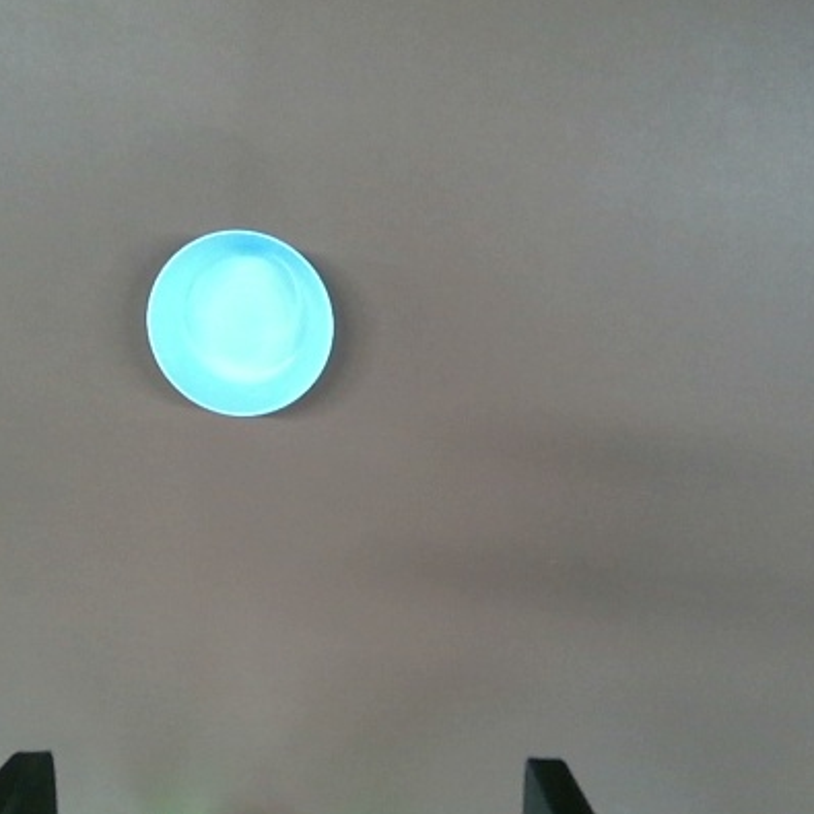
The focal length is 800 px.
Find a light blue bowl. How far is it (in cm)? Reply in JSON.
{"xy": [242, 322], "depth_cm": 55.9}
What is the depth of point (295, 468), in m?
0.600
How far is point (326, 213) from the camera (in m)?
0.539
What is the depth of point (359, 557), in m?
0.626
